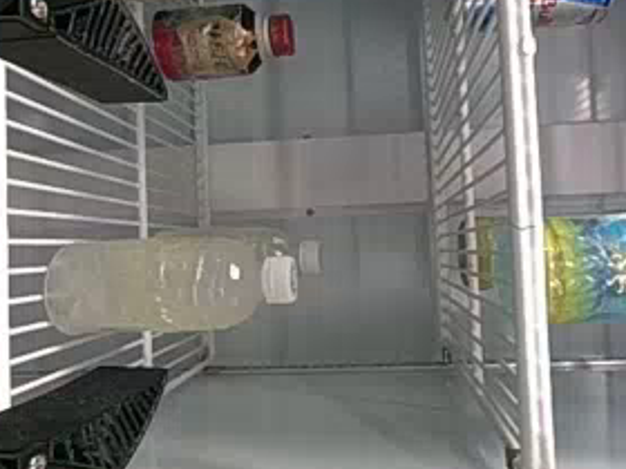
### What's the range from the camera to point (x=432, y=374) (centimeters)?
Approx. 51.5 centimeters.

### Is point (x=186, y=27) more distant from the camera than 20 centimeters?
Yes.

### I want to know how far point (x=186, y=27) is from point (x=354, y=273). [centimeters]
Approx. 32.4 centimeters.

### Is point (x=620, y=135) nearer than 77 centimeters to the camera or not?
Yes.

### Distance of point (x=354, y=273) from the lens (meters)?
Approx. 0.593 meters.

